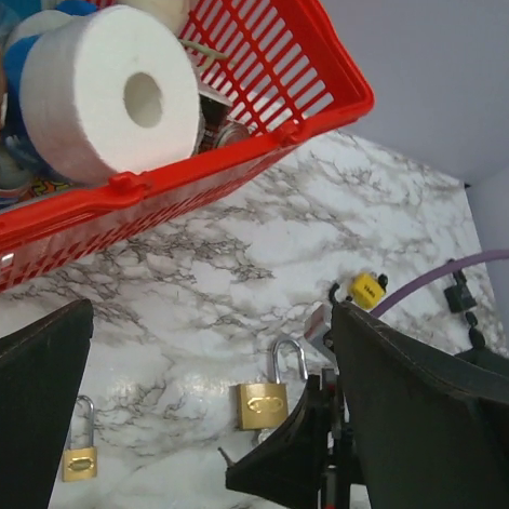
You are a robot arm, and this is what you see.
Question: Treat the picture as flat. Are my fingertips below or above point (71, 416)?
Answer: above

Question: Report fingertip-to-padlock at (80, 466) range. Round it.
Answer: 13 inches

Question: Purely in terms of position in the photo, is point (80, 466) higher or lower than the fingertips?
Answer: lower

